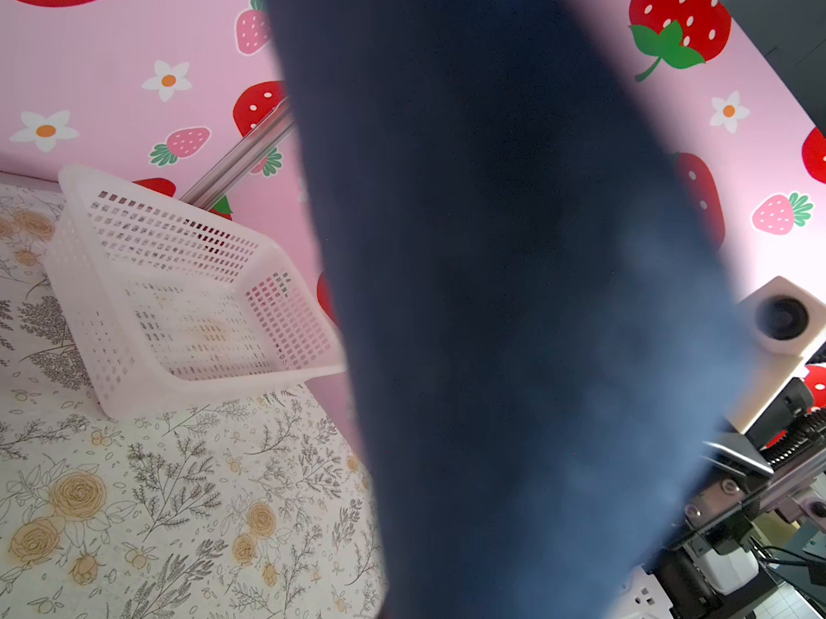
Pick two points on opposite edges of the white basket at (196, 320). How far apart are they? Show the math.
True span ≈ 31.8 cm
Opposite edges: (62, 307), (280, 248)
Span in the image = sqrt((280 - 62)^2 + (307 - 248)^2) = 226 px
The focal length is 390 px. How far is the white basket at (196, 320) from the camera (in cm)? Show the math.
Distance = focal length * true span / span in the image = 390 * 31.8 / 226 = 54.9 cm
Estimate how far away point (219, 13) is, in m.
0.509
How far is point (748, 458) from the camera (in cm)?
18.4
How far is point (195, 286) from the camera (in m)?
0.614
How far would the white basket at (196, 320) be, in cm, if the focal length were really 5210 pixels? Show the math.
Distance = focal length * true span / span in the image = 5210 * 31.8 / 226 = 733.1 cm
